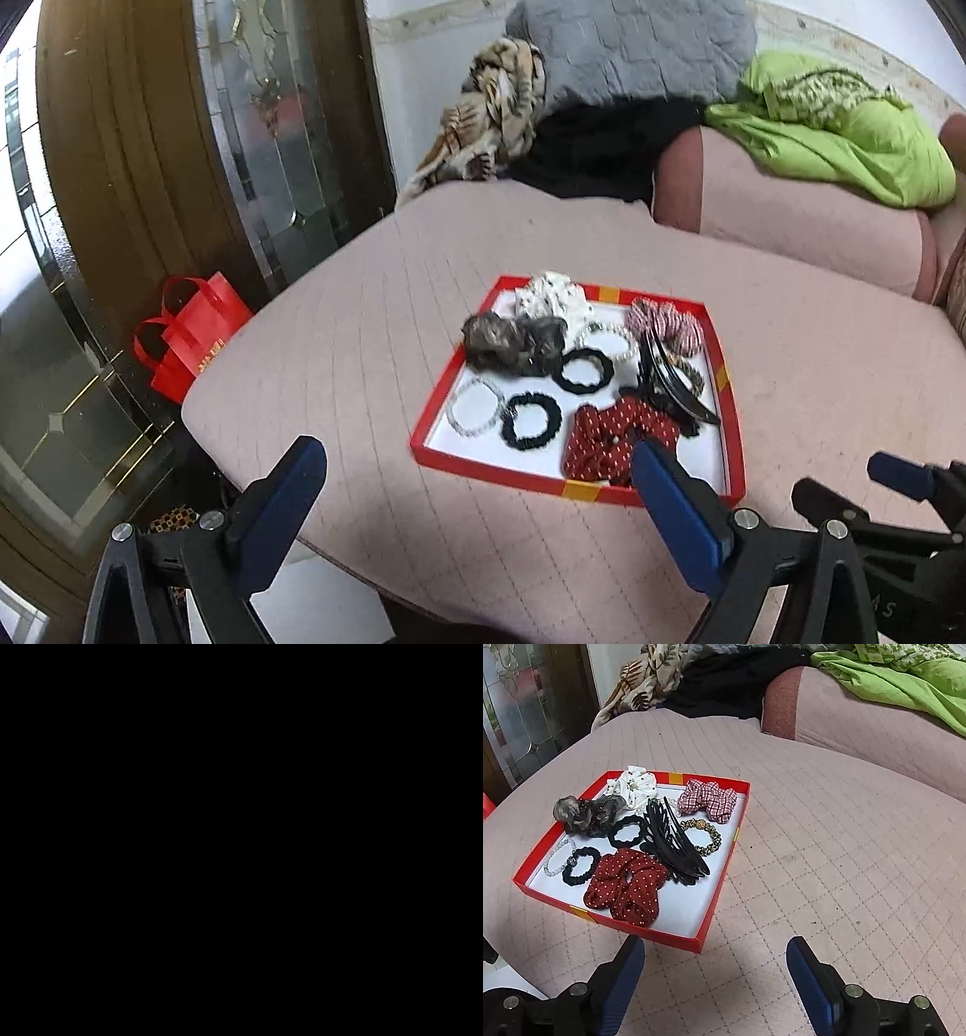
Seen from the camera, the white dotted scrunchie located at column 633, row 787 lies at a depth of 39 centimetres.
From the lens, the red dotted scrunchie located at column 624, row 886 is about 24 centimetres away.
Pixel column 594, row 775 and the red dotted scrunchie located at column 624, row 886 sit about 36 centimetres from each other.
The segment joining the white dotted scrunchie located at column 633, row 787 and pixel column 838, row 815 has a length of 33 centimetres.
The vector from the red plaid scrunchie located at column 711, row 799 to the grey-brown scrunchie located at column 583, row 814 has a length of 17 centimetres.
